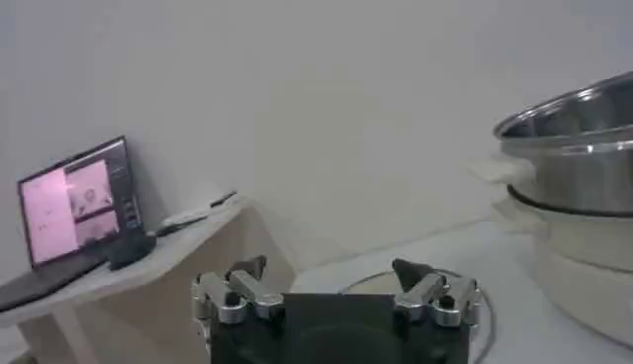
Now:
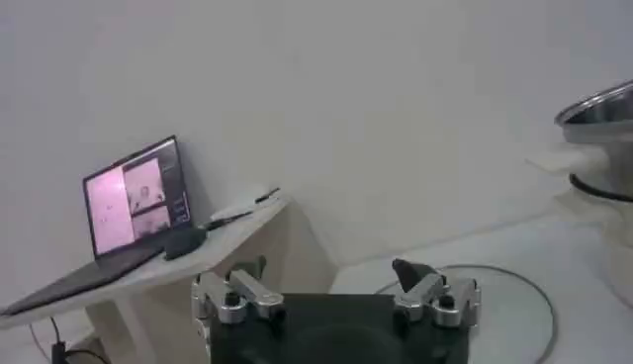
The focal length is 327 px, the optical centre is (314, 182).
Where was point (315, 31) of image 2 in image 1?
[272, 34]
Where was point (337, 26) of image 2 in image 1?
[295, 30]
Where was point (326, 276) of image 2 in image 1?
[284, 280]
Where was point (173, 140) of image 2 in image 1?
[122, 141]
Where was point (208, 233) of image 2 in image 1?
[157, 240]
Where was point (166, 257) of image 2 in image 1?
[111, 267]
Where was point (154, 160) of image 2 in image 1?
[101, 162]
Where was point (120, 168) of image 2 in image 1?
[61, 170]
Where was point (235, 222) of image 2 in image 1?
[187, 228]
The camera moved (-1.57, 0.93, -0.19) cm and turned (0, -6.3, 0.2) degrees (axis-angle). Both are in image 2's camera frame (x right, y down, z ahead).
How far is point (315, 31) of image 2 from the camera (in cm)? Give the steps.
In image 1: (272, 34)
Lens distortion: small
Without the rotation = (272, 34) rotated by (0, 6.3, -0.2) degrees = (308, 35)
Disparity in x = 308 − 315 = -7 px, too small to triangulate
Depth ≈ 70.2 cm
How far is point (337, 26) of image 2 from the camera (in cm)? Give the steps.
In image 1: (295, 30)
Lens distortion: small
Without the rotation = (295, 30) rotated by (0, 6.3, -0.2) degrees = (330, 30)
Disparity in x = 330 − 337 = -7 px, too small to triangulate
Depth ≈ 68.5 cm
